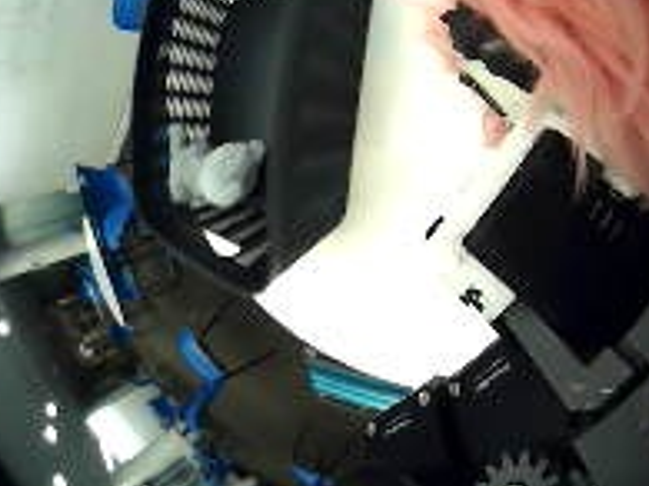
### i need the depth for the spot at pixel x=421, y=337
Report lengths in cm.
29.9 centimeters.

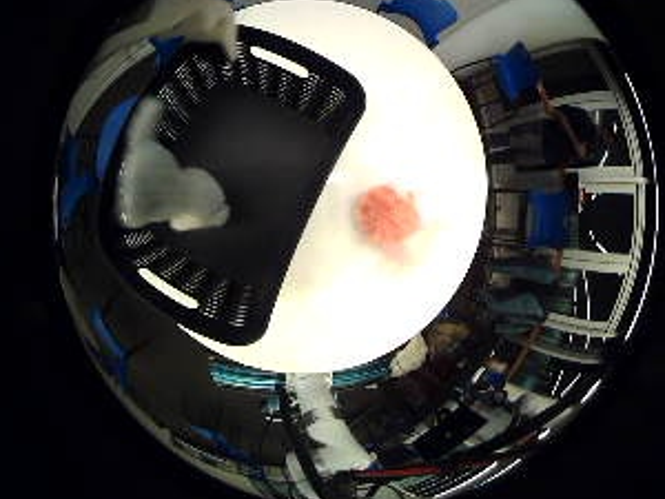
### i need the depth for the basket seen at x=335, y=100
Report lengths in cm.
17.9 centimeters.

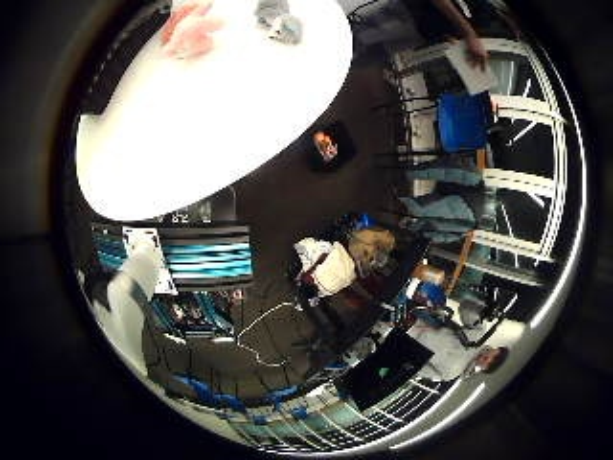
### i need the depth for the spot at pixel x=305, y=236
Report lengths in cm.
118.1 centimeters.

